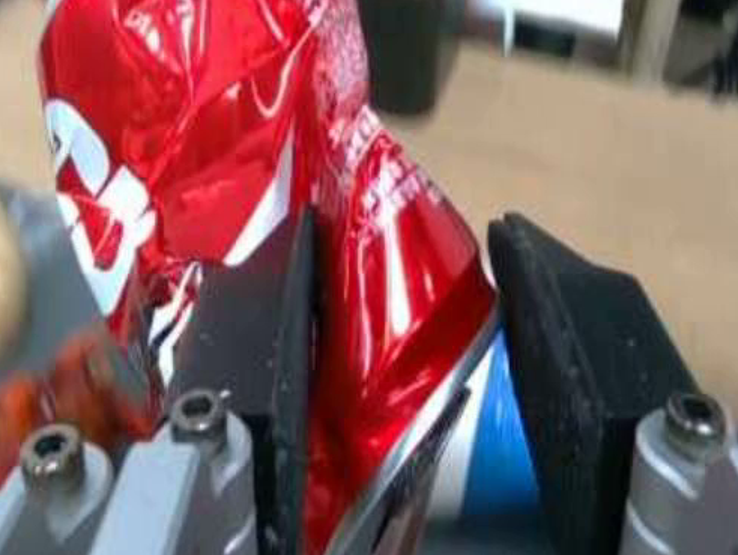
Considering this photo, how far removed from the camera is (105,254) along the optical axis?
141 millimetres

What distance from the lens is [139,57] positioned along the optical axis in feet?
0.437

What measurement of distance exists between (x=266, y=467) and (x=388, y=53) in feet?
1.395

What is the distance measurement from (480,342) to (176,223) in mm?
58

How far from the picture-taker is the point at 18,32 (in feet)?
2.171

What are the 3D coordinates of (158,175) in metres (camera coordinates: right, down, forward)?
(-0.040, -0.014, 0.135)

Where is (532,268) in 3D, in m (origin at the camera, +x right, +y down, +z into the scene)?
(0.026, -0.001, 0.118)

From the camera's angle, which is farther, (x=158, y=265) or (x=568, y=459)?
(x=158, y=265)

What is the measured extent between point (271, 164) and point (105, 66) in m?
0.036

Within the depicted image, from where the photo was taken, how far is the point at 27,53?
63.7 centimetres

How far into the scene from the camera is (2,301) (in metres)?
0.355

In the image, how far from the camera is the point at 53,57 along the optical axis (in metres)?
0.141

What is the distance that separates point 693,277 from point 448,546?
0.221 meters

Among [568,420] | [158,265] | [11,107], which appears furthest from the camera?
[11,107]

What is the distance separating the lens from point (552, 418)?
107mm

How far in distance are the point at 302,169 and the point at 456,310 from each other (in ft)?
0.112

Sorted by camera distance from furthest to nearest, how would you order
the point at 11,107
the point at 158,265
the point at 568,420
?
1. the point at 11,107
2. the point at 158,265
3. the point at 568,420

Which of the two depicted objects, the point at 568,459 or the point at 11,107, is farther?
the point at 11,107

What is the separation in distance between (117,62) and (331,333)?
57mm

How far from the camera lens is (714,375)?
39.2cm

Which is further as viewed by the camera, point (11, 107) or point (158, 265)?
point (11, 107)

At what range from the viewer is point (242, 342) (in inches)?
3.88

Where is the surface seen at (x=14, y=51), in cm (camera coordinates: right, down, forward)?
(-32.5, -15.4, 64.2)
